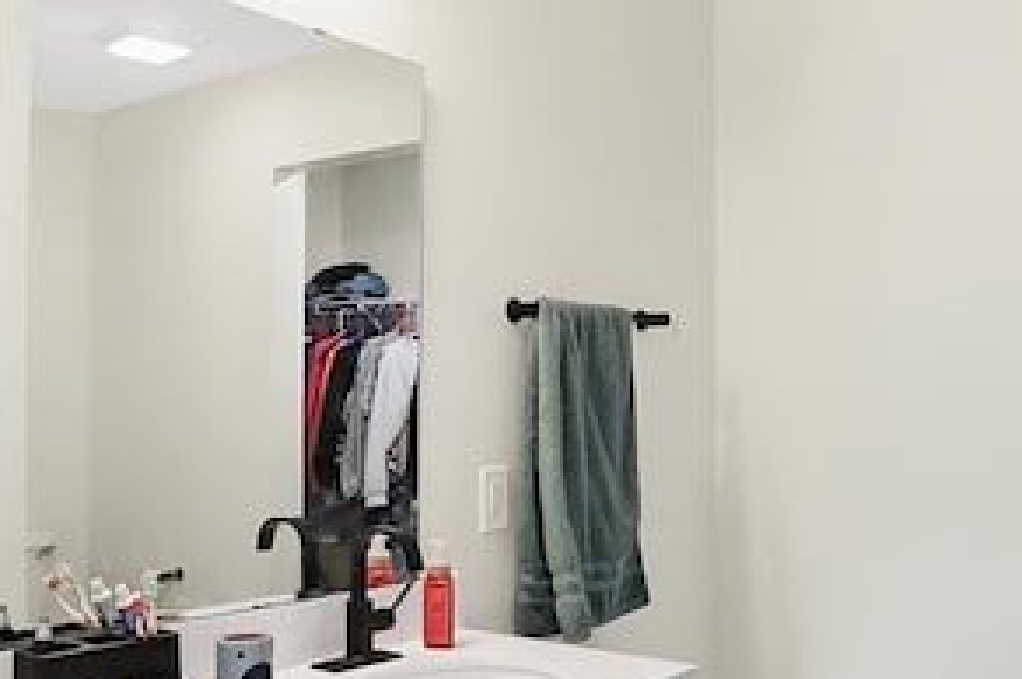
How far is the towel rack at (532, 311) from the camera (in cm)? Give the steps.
Endpoints: (503, 310), (672, 320)
Actual size ≈ 33.3 cm
Size in the image = √((672 − 503)² + (320 − 310)²) = 169 px
Focal length ≈ 1130 px
Distance from the camera = focal length × actual size / size in the image = 1130 × 33.3 / 169 = 222.7 cm
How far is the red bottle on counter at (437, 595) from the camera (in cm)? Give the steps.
Endpoints: (439, 542), (439, 649)
Actual size ≈ 18.4 cm
Size in the image = 649 − 542 = 107 px
Distance from the camera = focal length × actual size / size in the image = 1130 × 18.4 / 107 = 194.3 cm
